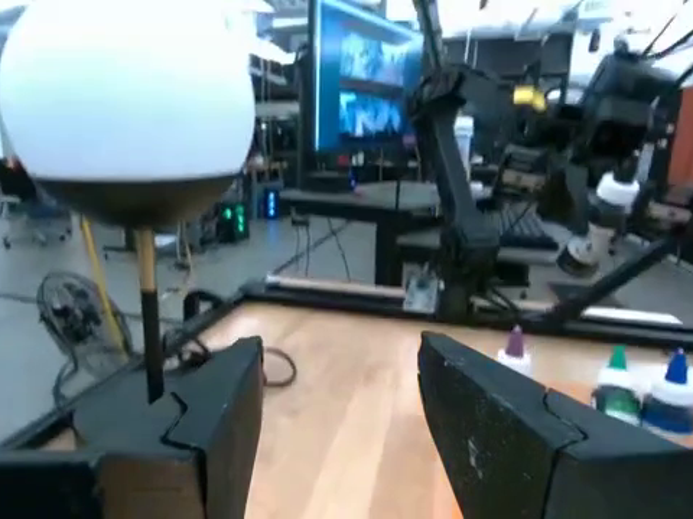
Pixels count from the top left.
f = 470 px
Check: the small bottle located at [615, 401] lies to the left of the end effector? no
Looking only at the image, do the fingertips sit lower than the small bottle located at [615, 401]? no
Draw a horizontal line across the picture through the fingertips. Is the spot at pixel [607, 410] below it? yes
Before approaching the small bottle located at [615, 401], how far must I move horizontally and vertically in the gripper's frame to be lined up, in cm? right by 25.2 centimetres and down by 18.0 centimetres
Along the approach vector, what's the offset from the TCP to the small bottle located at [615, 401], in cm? 22.2 centimetres
